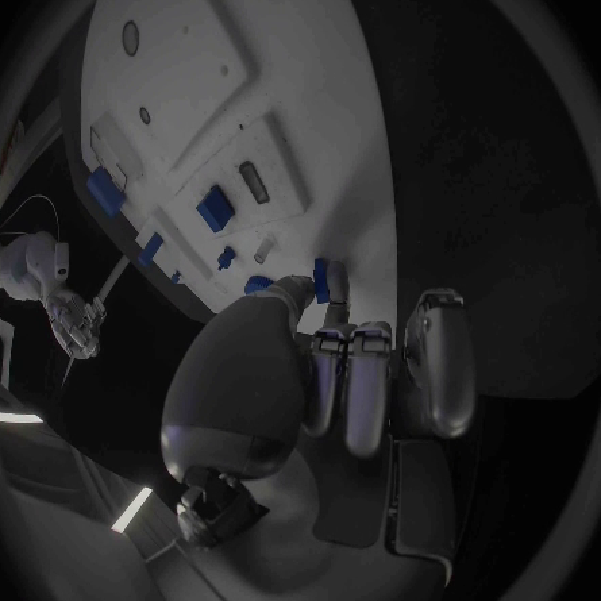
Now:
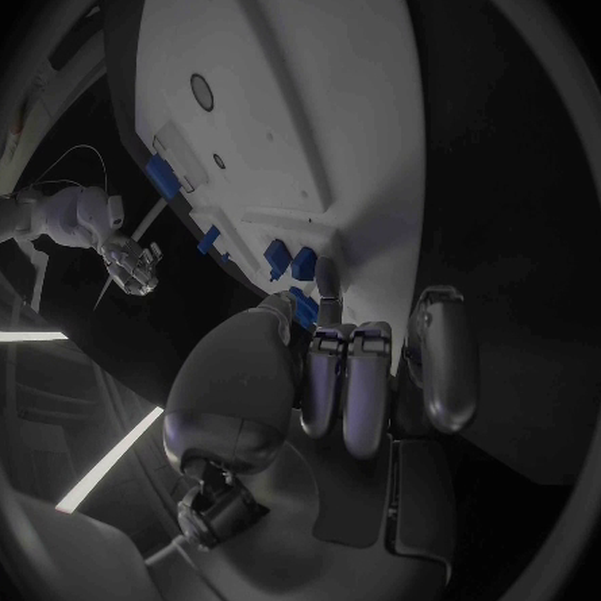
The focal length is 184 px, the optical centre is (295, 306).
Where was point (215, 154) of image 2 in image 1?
[141, 108]
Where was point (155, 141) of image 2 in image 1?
[92, 134]
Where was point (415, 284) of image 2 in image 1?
[384, 127]
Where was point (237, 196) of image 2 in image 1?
[165, 155]
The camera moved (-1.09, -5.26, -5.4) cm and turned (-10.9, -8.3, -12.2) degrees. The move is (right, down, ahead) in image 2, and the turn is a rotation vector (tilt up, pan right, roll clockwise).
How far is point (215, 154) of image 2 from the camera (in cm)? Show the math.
Same point in image 1: (141, 108)
Lens distortion: too large to triangulate
Depth ≈ 11.6 cm
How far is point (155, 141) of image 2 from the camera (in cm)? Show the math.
Same point in image 1: (92, 134)
Lens distortion: too large to triangulate
Depth ≈ 12.9 cm
